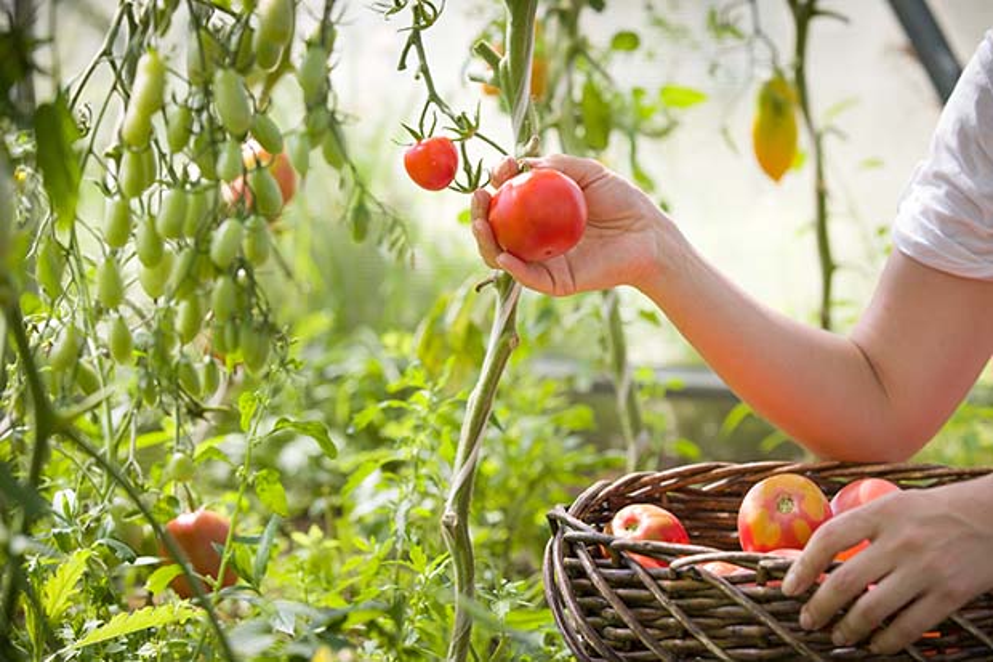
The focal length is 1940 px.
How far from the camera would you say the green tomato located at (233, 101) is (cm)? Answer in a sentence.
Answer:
The green tomato located at (233, 101) lies at roughly 132.6cm from the camera.
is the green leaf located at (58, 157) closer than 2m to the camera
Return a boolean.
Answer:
True
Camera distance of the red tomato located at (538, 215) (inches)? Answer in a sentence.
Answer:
The camera sees the red tomato located at (538, 215) at a depth of 54.7in.
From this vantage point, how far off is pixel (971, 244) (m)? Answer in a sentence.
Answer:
Relative to the camera, pixel (971, 244) sits at a depth of 1.677m.
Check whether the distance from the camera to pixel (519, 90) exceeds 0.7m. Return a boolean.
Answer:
True
